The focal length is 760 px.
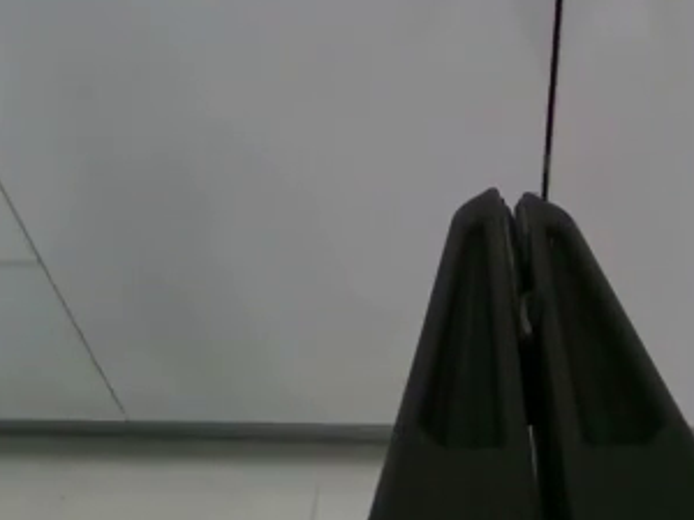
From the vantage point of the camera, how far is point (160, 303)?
61.7cm

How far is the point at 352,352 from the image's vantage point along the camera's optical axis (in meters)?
0.619

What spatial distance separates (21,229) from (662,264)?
0.459 meters

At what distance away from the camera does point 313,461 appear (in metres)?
0.780

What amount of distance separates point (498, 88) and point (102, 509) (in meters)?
0.586

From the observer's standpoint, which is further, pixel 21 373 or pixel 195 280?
pixel 21 373

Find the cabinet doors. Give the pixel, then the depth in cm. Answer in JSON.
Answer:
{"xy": [257, 123], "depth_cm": 48.3}

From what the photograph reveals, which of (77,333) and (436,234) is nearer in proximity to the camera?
(436,234)

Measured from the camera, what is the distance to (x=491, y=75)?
43.0 centimetres

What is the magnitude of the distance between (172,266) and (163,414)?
19.6 cm

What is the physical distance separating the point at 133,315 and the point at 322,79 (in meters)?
0.280

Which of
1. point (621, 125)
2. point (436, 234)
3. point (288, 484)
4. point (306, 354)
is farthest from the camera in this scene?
point (288, 484)

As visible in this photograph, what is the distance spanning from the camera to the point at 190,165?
20.28 inches

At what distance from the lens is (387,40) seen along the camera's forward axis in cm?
42.8

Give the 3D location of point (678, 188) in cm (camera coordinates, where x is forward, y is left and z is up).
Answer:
(46.2, -21.4, 4.5)

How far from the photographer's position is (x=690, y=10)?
0.382 meters

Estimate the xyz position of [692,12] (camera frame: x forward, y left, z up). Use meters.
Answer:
(0.383, -0.186, 0.133)

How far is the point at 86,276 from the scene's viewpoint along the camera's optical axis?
2.001 feet
